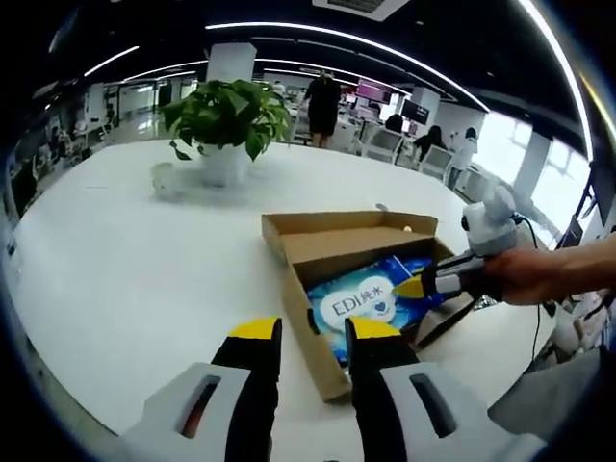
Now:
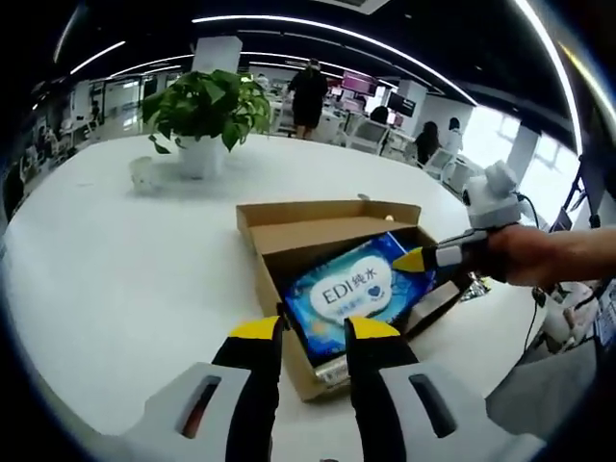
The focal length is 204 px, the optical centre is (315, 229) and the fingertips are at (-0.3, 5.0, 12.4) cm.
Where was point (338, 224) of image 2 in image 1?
[361, 234]
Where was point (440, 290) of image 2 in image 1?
[453, 300]
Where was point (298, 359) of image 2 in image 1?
[326, 361]
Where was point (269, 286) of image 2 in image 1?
[299, 293]
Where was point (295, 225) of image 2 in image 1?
[323, 235]
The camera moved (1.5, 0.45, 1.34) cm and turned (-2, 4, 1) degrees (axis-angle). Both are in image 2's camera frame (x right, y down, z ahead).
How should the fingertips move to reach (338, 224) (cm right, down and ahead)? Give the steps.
Match in image 1: (361, 234)
Lens distortion: small
With the camera's turn undone = (361, 234) rotated by (2, -4, -1) degrees = (346, 226)
Shift in x = 346 - 338 = 8 px, too small to triangulate
Depth by eye ≈ 36.5 cm
Right of the camera = (x - centre x) * depth / focal length = (338 - 315) * 36.5 / 204 = 4.1 cm
Down from the camera = (y - centre y) * depth / focal length = (224 - 229) * 36.5 / 204 = -0.9 cm
Offset = (right, down, depth) - fingertips = (4.1, -0.9, 36.5) - (-0.3, 5.0, 12.4) = (4.4, -5.9, 24.1) cm
If I closed now, would that point be between the fingertips? no
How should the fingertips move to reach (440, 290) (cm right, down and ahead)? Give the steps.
Match in image 1: (453, 300)
Lens distortion: too large to triangulate
Depth by eye ≈ 25.9 cm
Right of the camera ≈ 19.0 cm
Down from the camera ≈ 9.3 cm
Offset = (right, down, depth) - fingertips = (19.0, 9.3, 25.9) - (-0.3, 5.0, 12.4) = (19.3, 4.3, 13.5) cm
If I closed now, would that point be between the fingertips? no
